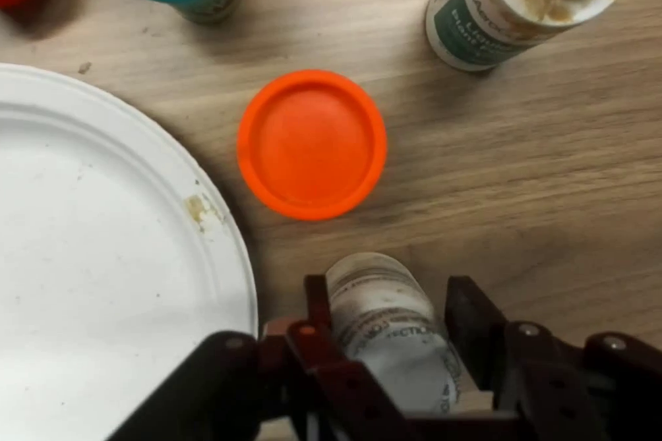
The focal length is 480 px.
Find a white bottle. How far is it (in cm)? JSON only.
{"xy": [386, 336], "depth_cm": 15.1}
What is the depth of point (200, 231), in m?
0.21
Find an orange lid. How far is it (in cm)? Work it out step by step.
Position in the image: (312, 138)
Opposite edges: (237, 145), (386, 145)
Size in pixels = 386 - 237 = 149 px
True size ~ 5.0 cm
Depth = focal length * true size / size in pixels = 480 * 5.0 / 149 = 16.1 cm
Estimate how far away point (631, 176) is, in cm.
21.7
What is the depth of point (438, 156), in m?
0.22
